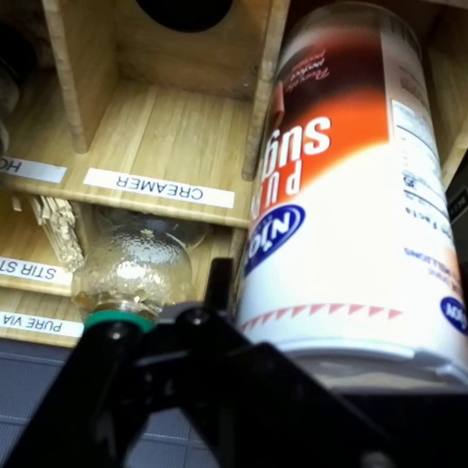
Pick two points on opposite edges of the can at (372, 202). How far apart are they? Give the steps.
Physical span ≈ 7.1 cm
Opposite edges: (250, 223), (443, 190)
Span in pixels = √((443 − 250)² + (223 − 190)²) = 196 px
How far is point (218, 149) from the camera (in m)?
0.294
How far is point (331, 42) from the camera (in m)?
0.211
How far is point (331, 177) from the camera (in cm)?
16.1
